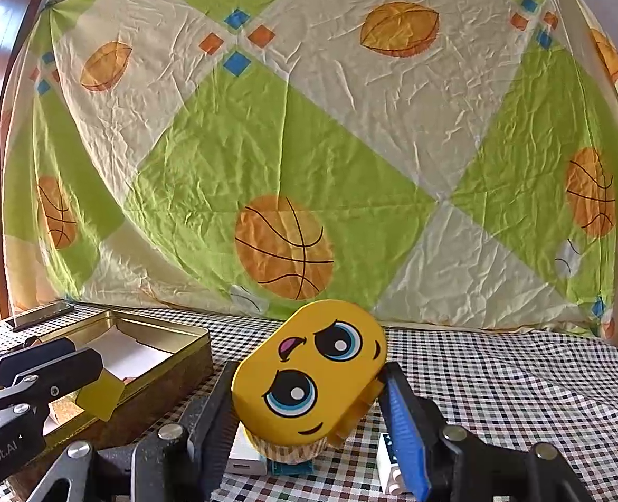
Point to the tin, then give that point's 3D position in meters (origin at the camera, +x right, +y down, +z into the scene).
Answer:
[180, 371], at (-0.130, 0.118, 0.291)

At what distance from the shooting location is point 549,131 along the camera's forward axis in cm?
40.8

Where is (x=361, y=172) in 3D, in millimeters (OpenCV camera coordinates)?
(76, -116, 461)

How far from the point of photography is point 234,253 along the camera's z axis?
49.9 cm

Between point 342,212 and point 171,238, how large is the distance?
288 millimetres

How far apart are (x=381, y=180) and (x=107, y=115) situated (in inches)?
20.27

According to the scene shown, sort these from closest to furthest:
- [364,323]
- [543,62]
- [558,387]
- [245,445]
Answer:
[364,323]
[245,445]
[558,387]
[543,62]

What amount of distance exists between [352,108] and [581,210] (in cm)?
42.4

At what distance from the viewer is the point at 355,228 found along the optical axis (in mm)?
471

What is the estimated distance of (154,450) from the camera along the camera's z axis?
0.201 feet

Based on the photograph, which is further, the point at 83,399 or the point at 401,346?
the point at 401,346

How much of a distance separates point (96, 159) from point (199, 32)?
11.95 inches

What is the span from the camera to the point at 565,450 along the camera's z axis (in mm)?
180

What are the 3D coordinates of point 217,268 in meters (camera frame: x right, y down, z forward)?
(-0.150, 0.027, 0.515)

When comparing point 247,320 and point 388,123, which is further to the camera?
point 247,320

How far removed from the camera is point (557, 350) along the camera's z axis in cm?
36.3

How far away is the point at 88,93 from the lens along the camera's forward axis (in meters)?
0.49

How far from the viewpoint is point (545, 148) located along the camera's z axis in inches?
16.24
